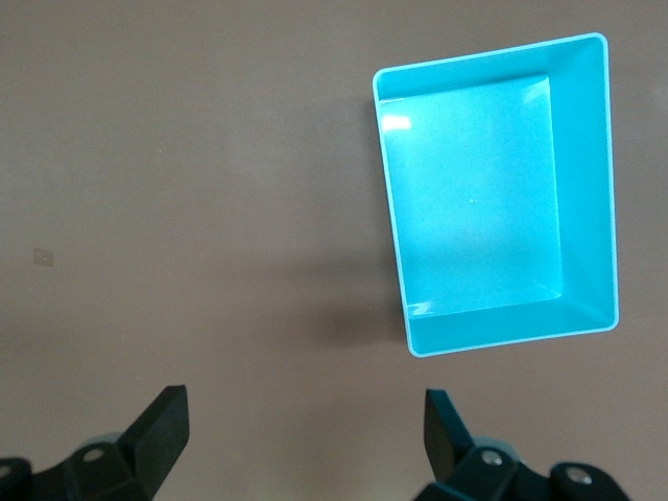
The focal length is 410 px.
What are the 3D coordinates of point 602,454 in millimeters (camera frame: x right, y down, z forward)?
(393, 299, 590)

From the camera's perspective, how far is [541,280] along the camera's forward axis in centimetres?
55.0

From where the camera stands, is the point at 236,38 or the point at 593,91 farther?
the point at 236,38

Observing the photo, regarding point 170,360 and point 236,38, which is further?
point 170,360

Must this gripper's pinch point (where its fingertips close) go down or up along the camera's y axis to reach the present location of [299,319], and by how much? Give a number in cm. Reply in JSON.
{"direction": "down", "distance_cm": 3.5}

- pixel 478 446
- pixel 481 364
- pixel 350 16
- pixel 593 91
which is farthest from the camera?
pixel 481 364

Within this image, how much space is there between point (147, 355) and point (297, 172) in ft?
1.121

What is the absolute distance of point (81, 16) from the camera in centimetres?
50.7

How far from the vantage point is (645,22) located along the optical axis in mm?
493

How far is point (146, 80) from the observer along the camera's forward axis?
20.41 inches

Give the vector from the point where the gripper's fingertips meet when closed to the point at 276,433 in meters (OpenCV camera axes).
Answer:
(-0.079, 0.210, 0.434)

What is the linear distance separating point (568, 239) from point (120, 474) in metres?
0.555

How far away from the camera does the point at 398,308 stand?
1.842ft

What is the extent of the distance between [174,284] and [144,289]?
0.147ft

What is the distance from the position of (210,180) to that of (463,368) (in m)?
0.439

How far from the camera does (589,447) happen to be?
0.589 meters

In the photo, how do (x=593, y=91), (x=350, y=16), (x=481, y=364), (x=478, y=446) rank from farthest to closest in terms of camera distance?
(x=481, y=364)
(x=350, y=16)
(x=593, y=91)
(x=478, y=446)

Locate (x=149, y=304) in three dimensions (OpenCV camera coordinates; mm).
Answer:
(-264, 74, 569)

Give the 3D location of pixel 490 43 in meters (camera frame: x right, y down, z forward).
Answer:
(0.192, -0.262, 0.501)

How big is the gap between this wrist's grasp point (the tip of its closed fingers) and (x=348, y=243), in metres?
0.392

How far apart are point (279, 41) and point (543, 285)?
0.475m

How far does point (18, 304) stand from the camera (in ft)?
1.883

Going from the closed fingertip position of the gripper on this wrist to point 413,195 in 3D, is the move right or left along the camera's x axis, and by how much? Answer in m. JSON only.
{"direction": "right", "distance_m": 0.113}

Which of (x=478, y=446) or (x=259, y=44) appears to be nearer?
(x=478, y=446)

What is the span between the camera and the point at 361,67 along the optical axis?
510 millimetres

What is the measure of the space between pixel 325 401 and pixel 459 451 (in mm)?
504

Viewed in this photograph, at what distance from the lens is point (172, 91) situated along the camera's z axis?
520 millimetres
